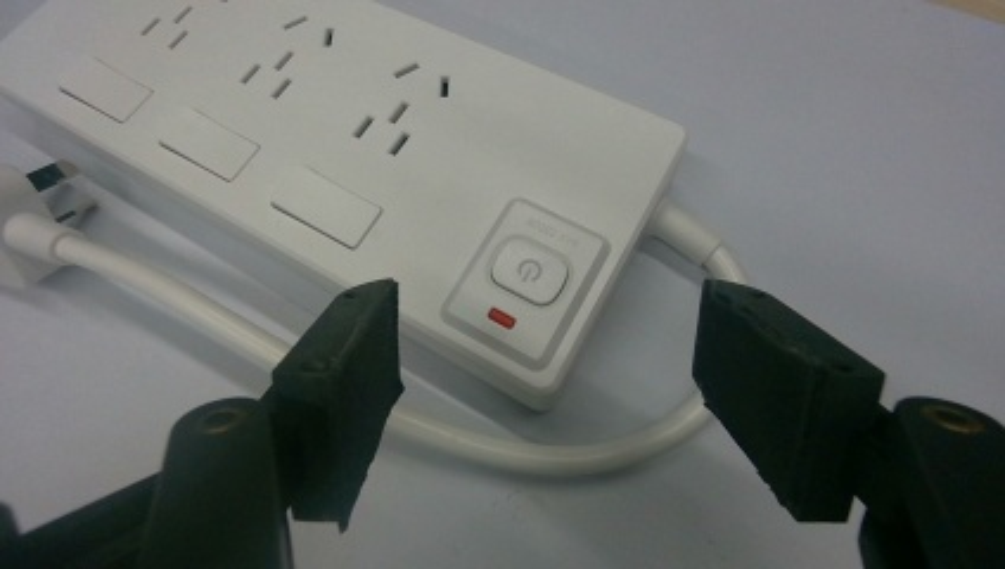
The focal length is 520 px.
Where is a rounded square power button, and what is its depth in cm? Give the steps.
Position in the image: (529, 266)
Endpoints: (498, 254), (563, 287)
Size in the image = sqrt((563 - 498)**2 + (287 - 254)**2) = 73 px
Real size ~ 1.8 cm
Depth = focal length * real size / size in the image = 520 * 1.8 / 73 = 12.8 cm
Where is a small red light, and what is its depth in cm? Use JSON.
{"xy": [496, 314], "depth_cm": 12.4}
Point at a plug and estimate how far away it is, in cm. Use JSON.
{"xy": [27, 269], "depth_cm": 14.9}
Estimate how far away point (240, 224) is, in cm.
14.0
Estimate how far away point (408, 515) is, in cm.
13.3
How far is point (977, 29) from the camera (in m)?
0.180
